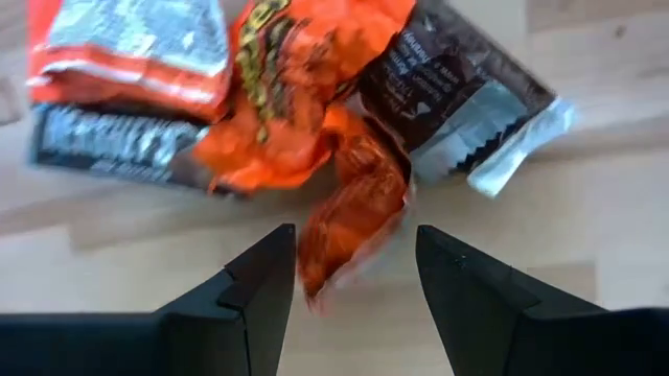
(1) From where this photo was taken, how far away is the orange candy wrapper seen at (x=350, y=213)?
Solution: 0.103 metres.
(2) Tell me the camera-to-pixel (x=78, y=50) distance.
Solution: I'd estimate 0.108 metres.
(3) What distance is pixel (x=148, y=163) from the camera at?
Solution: Pixel (x=148, y=163) sits about 0.115 metres away.
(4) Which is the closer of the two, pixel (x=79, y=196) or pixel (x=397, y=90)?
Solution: That would be pixel (x=397, y=90).
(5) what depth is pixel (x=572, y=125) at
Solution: It's roughly 0.105 metres from the lens.
